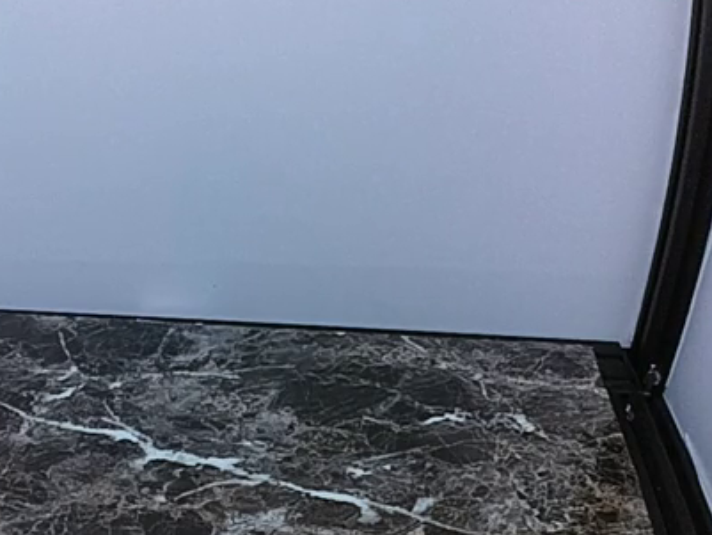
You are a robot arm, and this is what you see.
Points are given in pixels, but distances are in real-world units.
- How far does the spot at <593, 468> sit from the spot at <606, 2>?
- 30.0 cm
- Is it the spot at <650, 54> or the spot at <593, 468> that's closer to the camera?
- the spot at <593, 468>
- Roughly how far is the spot at <544, 20> from the spot at <409, 317> in the actual scene?
- 24.6 cm
- Tell me how far it is between the spot at <650, 54> and the spot at <313, 105>.
- 24.1 cm
- The spot at <606, 2> — depth?
- 36.7 cm
- Range to the spot at <409, 317>?
- 47.9 cm
- I need to know: is the spot at <544, 20> nearer the camera than the spot at <242, 516> is?
- no
- Give me the depth of the spot at <313, 105>.
- 41.7 cm
